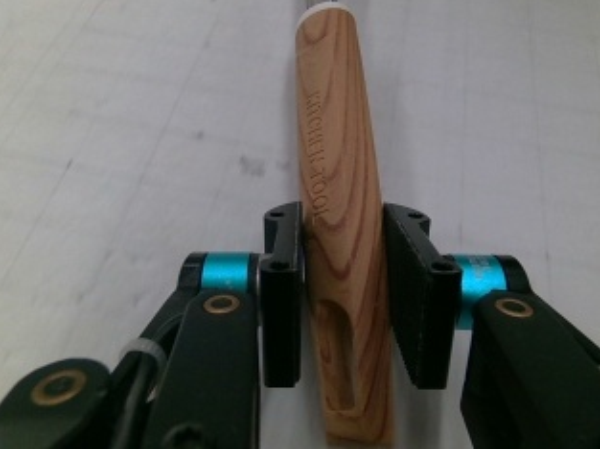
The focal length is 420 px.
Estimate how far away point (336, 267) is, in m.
0.08
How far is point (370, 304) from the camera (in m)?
0.08
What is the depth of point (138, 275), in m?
0.11
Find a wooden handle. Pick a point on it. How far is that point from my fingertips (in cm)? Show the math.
Where the fingertips would meet: at (338, 246), depth ~ 11.4 cm
Wooden handle: at (346, 271), depth ~ 8.2 cm
Ahead = object depth - fingertip depth = 8.2 - 11.4 = -3.2 cm
Right of the fingertips ~ -0.1 cm
Down from the fingertips ~ 0.3 cm
Total distance = sqrt(ahead**2 + right**2 + down**2) = sqrt((-3.2)**2 + (-0.1)**2 + 0.3**2) = 3.2 cm
